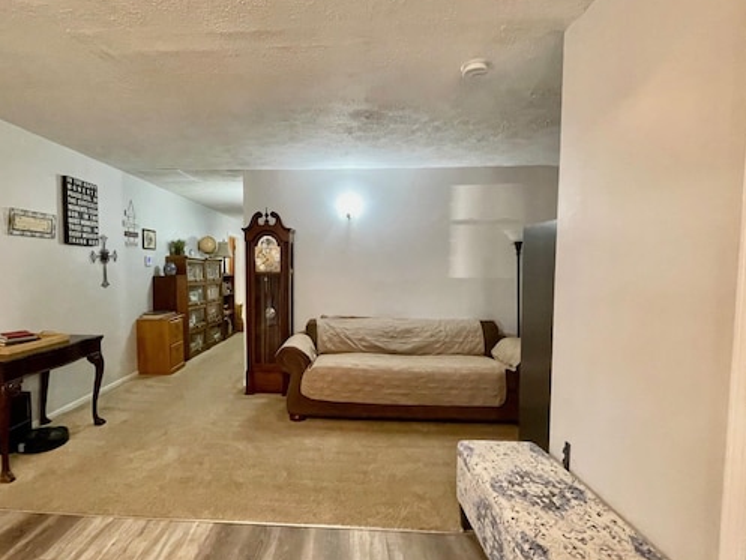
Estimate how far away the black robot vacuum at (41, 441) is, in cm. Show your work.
Opposite edges: (19, 444), (70, 434)
Actual span ≈ 38.5 cm
Span in pixels = √((70 − 19)² + (444 − 434)²) = 52 px
Focal length ≈ 420 px
Depth = focal length × actual span / span in pixels = 420 × 38.5 / 52 = 311.0 cm
